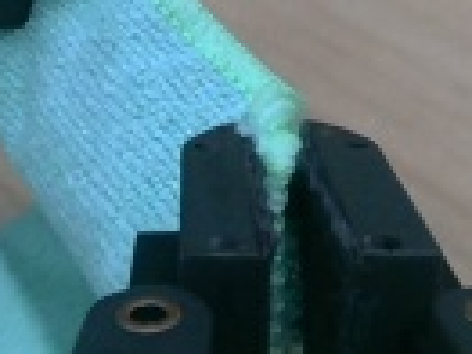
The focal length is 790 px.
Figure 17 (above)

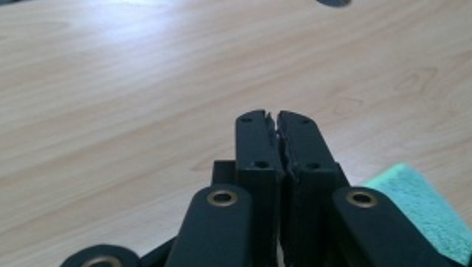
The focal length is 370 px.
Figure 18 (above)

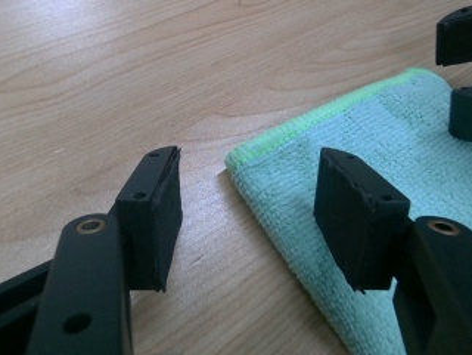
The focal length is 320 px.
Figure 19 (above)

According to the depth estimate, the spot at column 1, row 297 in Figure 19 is 63 millimeters from the camera.
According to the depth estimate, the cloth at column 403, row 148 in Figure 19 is 126 millimeters from the camera.
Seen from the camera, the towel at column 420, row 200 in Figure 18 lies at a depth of 205 millimeters.
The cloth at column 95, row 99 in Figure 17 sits 135 millimeters from the camera.
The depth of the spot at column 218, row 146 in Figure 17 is 97 millimeters.
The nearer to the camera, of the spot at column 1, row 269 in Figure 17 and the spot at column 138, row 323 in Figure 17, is the spot at column 138, row 323 in Figure 17.
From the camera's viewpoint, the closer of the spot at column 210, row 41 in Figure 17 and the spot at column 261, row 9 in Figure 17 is the spot at column 210, row 41 in Figure 17.
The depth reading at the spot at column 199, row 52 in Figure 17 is 118 millimeters.
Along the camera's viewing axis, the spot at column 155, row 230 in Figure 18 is 222 millimeters out.
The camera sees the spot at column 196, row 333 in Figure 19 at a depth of 100 millimeters.
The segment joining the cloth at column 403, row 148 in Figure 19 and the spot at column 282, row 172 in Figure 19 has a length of 54 millimeters.
